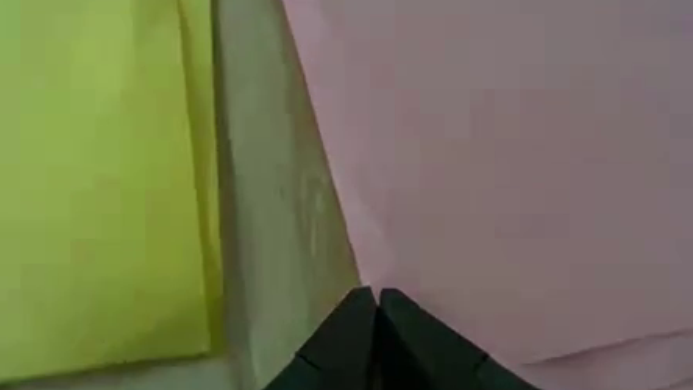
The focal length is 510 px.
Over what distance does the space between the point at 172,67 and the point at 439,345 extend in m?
0.087

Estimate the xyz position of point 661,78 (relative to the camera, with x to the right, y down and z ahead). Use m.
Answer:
(0.089, -0.033, 0.148)

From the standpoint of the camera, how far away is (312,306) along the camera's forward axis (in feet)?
0.313

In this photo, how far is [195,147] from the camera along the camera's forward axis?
0.351 ft

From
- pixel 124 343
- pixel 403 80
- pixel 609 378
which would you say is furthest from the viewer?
pixel 403 80

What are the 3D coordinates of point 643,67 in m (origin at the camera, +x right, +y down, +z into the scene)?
(0.084, -0.036, 0.149)

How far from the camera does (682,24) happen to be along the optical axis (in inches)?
6.31

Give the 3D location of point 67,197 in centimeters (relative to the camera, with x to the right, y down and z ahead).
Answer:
(-5.5, 0.0, 9.7)

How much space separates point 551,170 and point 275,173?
2.64 inches

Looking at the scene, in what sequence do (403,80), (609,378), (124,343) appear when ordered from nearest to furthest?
(124,343) → (609,378) → (403,80)

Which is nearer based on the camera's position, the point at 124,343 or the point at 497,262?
the point at 124,343

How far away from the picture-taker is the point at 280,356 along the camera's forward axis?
0.090 m

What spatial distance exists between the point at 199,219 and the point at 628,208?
0.331 feet

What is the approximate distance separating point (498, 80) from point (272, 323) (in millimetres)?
87

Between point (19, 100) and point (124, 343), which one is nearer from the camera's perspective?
point (124, 343)

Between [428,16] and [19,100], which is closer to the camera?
[19,100]

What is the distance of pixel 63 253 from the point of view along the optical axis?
0.298ft

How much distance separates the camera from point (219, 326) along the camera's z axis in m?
0.089

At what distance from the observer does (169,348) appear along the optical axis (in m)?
0.085

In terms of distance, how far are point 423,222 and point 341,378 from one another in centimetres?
5.2

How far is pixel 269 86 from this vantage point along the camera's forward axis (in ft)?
0.397

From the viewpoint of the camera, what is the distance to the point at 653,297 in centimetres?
11.5

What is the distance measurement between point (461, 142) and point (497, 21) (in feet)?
0.145
